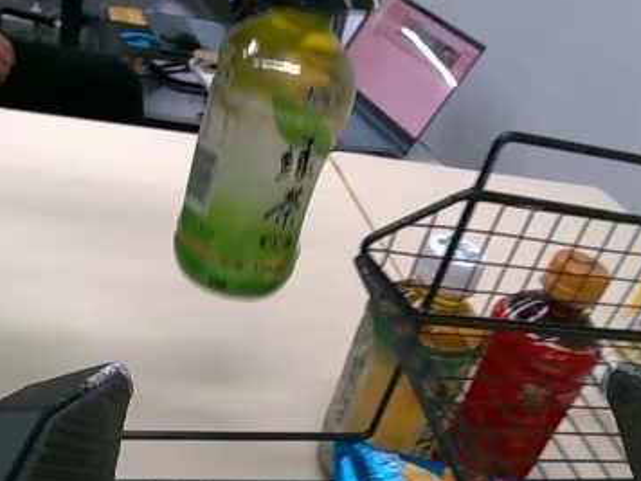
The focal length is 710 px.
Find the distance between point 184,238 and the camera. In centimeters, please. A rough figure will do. 33 cm.
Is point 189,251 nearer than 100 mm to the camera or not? No.
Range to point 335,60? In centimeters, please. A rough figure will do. 28 cm.
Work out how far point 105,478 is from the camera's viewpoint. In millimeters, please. 90 mm.
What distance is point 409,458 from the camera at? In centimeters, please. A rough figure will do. 29 cm.
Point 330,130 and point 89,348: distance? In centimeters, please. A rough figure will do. 22 cm.
